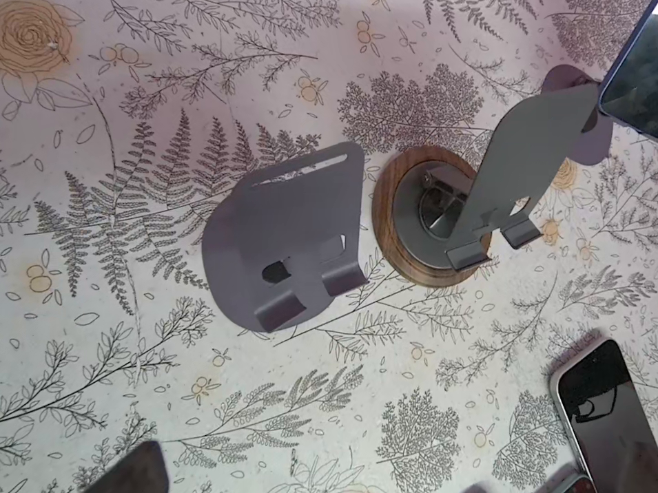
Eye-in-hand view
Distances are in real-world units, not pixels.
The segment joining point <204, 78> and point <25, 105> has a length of 3.5 in.
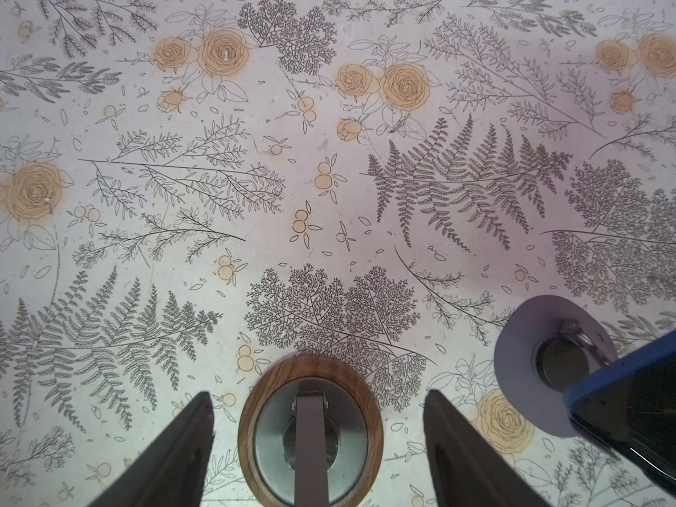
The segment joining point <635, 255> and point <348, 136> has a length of 8.9 in.
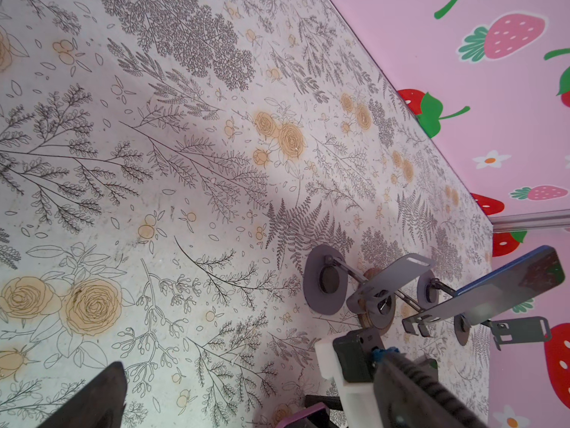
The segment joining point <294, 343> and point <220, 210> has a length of 6.6 in.
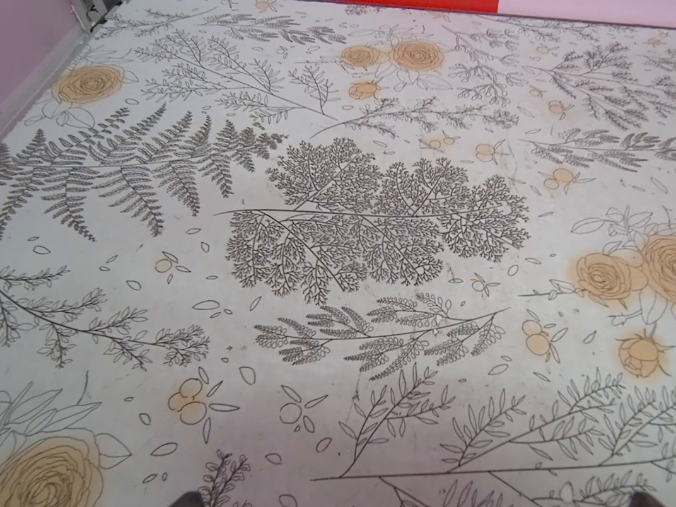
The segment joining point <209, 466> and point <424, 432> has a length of 3.1 in.
